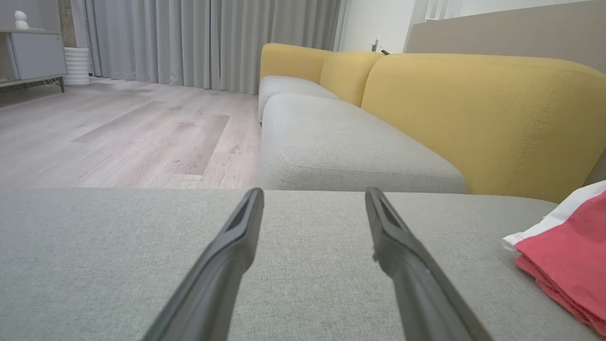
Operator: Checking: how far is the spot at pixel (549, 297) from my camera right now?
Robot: 0.24 m.
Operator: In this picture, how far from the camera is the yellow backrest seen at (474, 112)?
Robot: 0.75 m.
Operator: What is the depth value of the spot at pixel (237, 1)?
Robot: 3.03 m.
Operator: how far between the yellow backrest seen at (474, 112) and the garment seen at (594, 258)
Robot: 0.63 m.
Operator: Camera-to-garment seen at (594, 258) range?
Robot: 0.23 m.
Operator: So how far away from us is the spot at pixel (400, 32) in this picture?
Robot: 1.77 m.
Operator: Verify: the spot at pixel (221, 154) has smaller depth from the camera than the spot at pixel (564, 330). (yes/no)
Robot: No.
